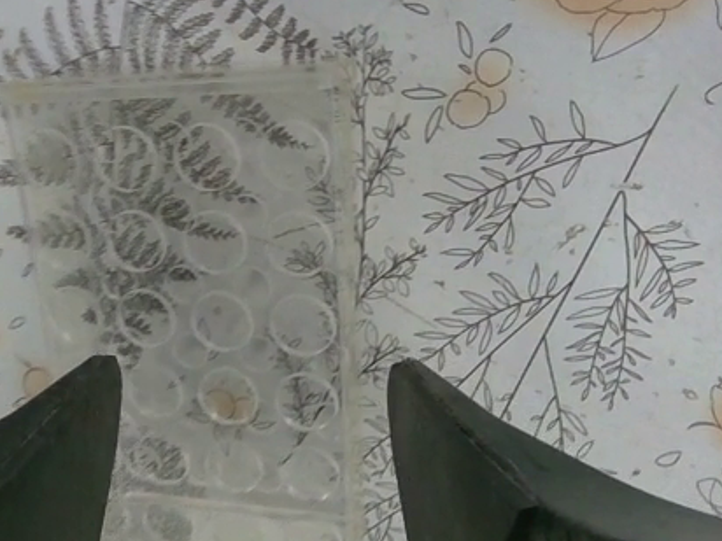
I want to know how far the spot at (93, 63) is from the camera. 190 mm
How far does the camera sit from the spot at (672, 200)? 181 mm
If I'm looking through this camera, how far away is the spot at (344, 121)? 185 mm
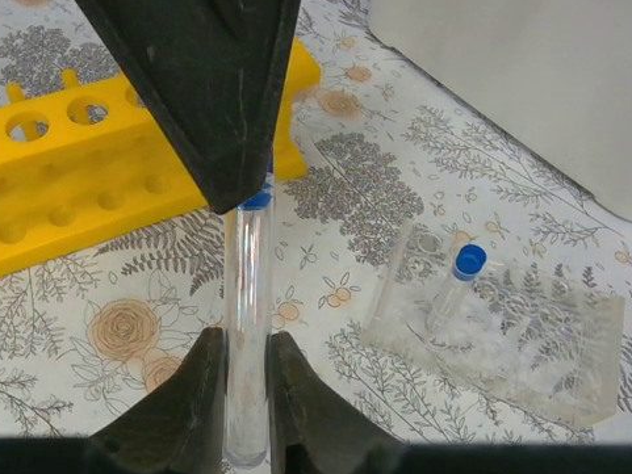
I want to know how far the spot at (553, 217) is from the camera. 418 mm
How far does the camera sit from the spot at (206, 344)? 127 mm
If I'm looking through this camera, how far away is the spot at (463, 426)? 323 mm
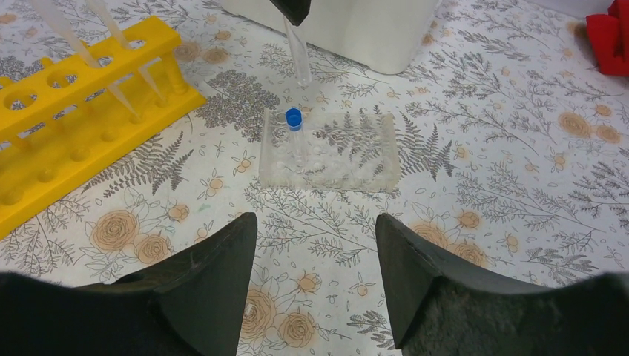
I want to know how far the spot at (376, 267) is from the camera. 294 mm
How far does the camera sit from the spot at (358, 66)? 412 mm
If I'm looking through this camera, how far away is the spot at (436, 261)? 90 mm
